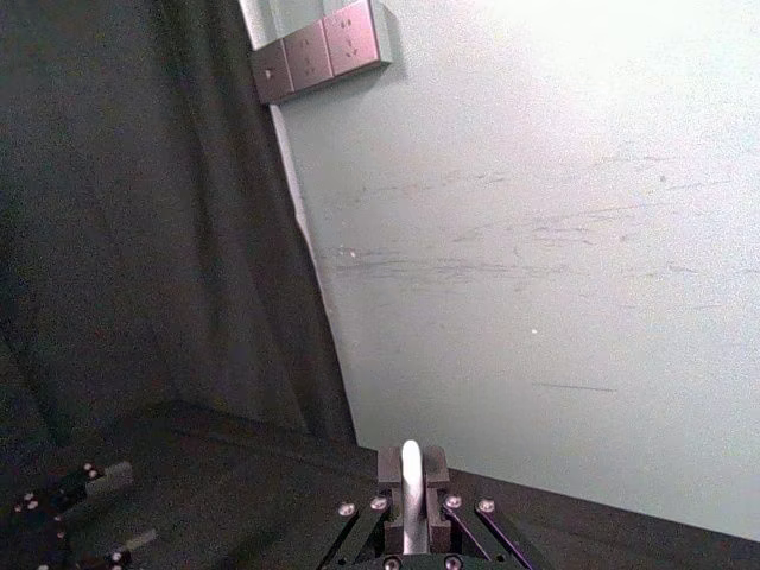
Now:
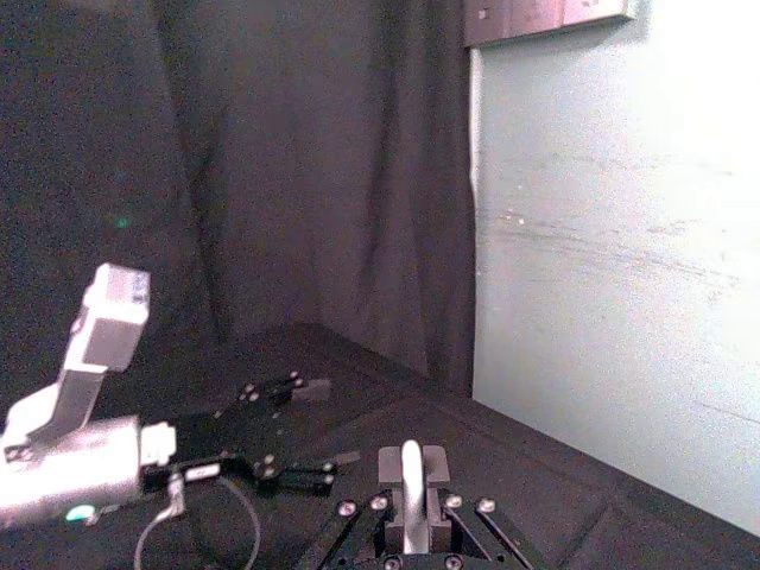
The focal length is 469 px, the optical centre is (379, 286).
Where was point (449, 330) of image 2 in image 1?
[314, 373]
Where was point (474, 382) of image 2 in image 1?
[353, 417]
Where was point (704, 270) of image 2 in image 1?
[506, 265]
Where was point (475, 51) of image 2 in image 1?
[273, 107]
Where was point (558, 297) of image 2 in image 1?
[402, 317]
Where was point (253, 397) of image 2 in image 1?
[32, 504]
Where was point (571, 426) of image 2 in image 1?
[445, 436]
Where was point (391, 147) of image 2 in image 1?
[210, 208]
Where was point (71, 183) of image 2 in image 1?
out of view
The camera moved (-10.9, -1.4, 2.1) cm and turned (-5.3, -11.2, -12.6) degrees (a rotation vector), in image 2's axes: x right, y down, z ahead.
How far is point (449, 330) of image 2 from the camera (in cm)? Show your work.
In image 1: (314, 373)
Lens distortion: small
With the camera's turn undone = (314, 373) rotated by (5.3, 11.2, 12.6) degrees = (393, 322)
Disparity in x = 393 - 449 = -56 px
Pixels from centre = 393 - 379 = 14 px
Depth = (focal length * move right - pixels from centre * move ahead) / disparity = (469 * (-10.9) - 14 * 2.1) / (-56) = (-5112.1 - 29.4) / (-56) = -5141.5 / (-56) = 91.8 cm
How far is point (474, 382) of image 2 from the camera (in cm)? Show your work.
In image 1: (353, 417)
Lens distortion: small
With the camera's turn undone = (353, 417) rotated by (5.3, 11.2, 12.6) degrees = (421, 373)
Disparity in x = 421 - 474 = -53 px
Pixels from centre = 421 - 379 = 42 px
Depth = (focal length * move right - pixels from centre * move ahead) / disparity = (469 * (-10.9) - 42 * 2.1) / (-53) = (-5112.1 - 88.2) / (-53) = -5200.3 / (-53) = 98.1 cm
